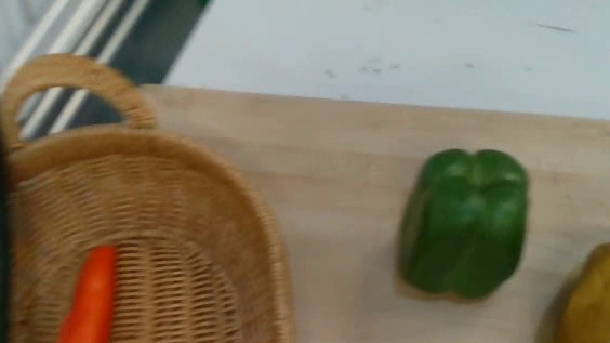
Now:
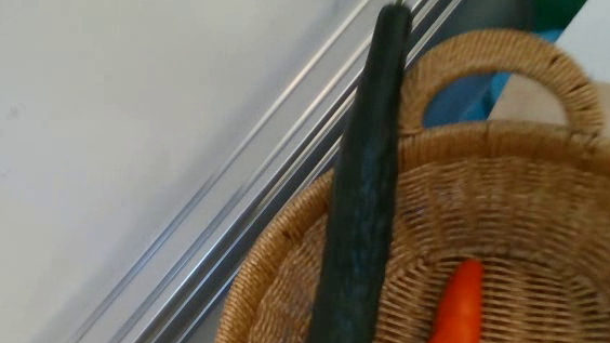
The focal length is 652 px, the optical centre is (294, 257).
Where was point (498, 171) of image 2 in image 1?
[107, 169]
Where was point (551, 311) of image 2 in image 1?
[169, 272]
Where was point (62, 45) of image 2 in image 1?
out of view
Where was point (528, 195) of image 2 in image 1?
[140, 185]
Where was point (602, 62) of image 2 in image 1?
[215, 73]
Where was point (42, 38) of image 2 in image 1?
out of view
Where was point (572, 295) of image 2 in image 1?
[184, 257]
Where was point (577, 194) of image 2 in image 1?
[167, 177]
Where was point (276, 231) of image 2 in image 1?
out of view
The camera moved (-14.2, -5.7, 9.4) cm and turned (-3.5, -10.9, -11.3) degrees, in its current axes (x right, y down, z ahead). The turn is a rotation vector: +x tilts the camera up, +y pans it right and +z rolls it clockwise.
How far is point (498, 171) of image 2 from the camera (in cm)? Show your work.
Match in image 1: (107, 169)
Lens distortion: small
Corrected for the turn = (107, 169) rotated by (3.5, 10.9, 11.3) degrees = (258, 109)
Disparity in x = 258 - 498 = -240 px
Pixels from centre = 258 - 294 = -36 px
Depth = (focal length × move right - pixels from centre × move ahead) / disparity = (652 × (-14.2) - (-36) × 9.4) / (-240) = (-9258.4 - (-338.4)) / (-240) = -8920 / (-240) = 37.2 cm
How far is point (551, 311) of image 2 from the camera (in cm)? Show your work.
Match in image 1: (169, 272)
Lens distortion: small
Corrected for the turn = (169, 272) rotated by (3.5, 10.9, 11.3) degrees = (297, 220)
Disparity in x = 297 - 551 = -254 px
Pixels from centre = 297 - 294 = 3 px
Depth = (focal length × move right - pixels from centre × move ahead) / disparity = (652 × (-14.2) - 3 × 9.4) / (-254) = (-9258.4 - 28.2) / (-254) = -9286.6 / (-254) = 36.6 cm
